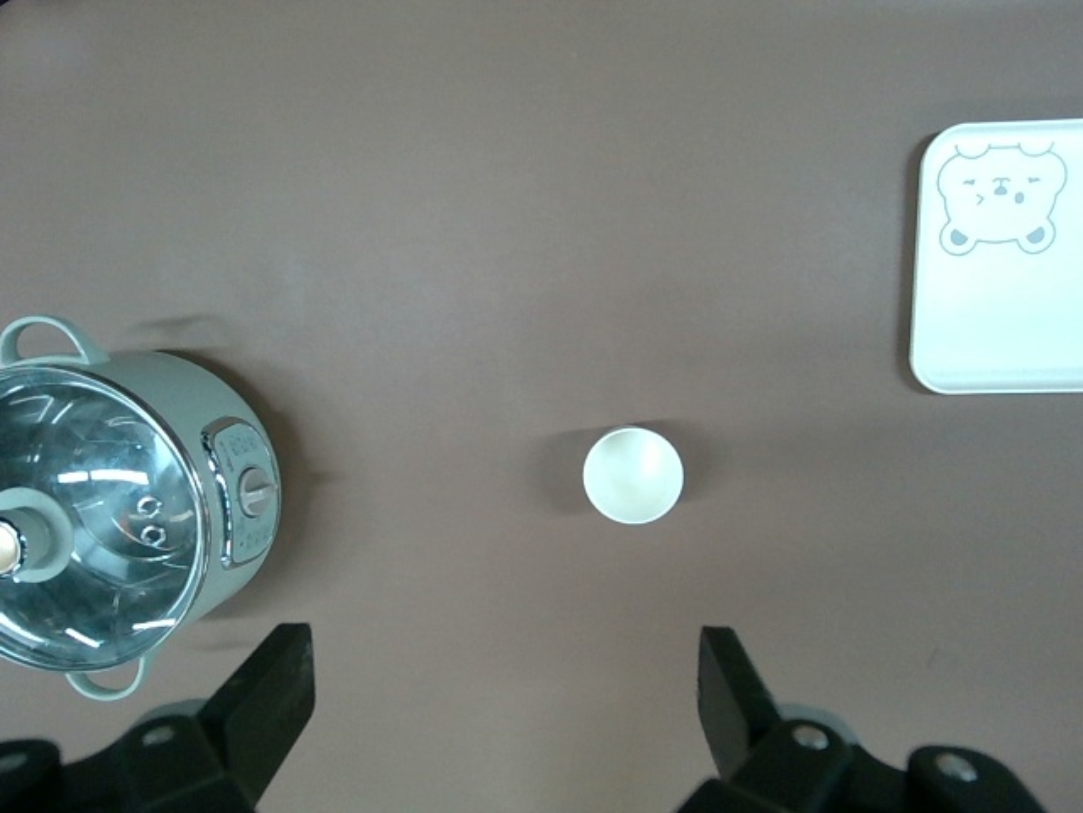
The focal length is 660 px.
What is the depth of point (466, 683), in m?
0.638
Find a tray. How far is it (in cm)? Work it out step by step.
Location: (999, 322)
Endpoints: (995, 122), (995, 393)
Size in pixels = 393 − 122 = 271 px
Actual size ≈ 22.3 cm
Depth = focal length × actual size / size in pixels = 660 × 22.3 / 271 = 54.3 cm
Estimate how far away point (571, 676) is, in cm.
63.0
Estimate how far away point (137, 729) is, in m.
0.107
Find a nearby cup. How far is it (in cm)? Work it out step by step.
Location: (635, 476)
Endpoints: (582, 475), (684, 475)
Size in pixels = 684 − 582 = 102 px
Actual size ≈ 8.5 cm
Depth = focal length × actual size / size in pixels = 660 × 8.5 / 102 = 55.0 cm
